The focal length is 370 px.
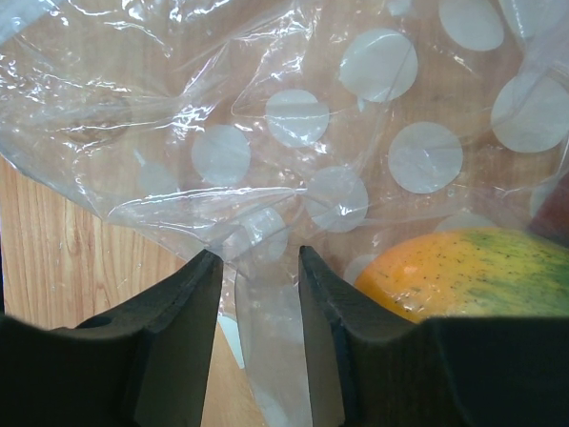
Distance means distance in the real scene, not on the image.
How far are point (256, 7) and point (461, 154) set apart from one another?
0.361ft

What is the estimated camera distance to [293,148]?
167mm

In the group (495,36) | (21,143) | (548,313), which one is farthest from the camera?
(21,143)

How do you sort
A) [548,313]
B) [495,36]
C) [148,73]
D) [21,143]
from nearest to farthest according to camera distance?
1. [548,313]
2. [495,36]
3. [148,73]
4. [21,143]

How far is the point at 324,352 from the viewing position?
0.077m

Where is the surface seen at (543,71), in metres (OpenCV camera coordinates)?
(0.099, -0.054, 0.142)

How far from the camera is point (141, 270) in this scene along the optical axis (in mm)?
199

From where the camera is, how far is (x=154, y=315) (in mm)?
79

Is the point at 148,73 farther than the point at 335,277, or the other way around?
the point at 148,73

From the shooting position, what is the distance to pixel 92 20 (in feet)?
0.609

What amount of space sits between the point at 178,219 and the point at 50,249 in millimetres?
90

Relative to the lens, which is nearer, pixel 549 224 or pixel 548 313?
pixel 548 313

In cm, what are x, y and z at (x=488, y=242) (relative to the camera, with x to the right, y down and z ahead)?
(6.7, 1.0, 12.2)

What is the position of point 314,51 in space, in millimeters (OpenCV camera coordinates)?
(13, -71, 161)

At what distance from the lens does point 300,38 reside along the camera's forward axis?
6.35 inches

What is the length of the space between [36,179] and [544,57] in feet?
0.832

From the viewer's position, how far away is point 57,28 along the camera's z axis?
0.627ft

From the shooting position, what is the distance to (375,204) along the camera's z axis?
16.3 centimetres

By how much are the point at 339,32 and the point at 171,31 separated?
81 millimetres

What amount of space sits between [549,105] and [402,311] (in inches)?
3.94

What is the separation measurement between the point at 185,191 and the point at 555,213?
0.158 meters

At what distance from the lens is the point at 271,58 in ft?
0.543

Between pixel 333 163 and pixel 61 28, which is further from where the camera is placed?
pixel 61 28
